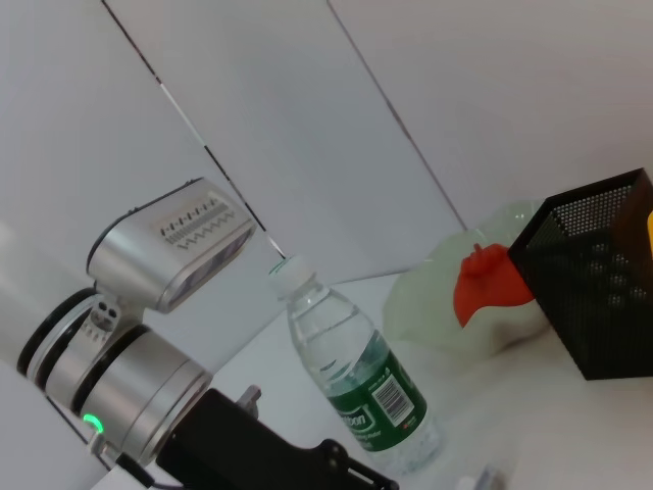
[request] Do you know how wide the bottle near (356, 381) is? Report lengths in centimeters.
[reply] 5.8 cm
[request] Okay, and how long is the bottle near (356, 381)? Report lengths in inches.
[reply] 7.1 in
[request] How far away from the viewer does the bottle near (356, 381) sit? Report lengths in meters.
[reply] 0.433 m
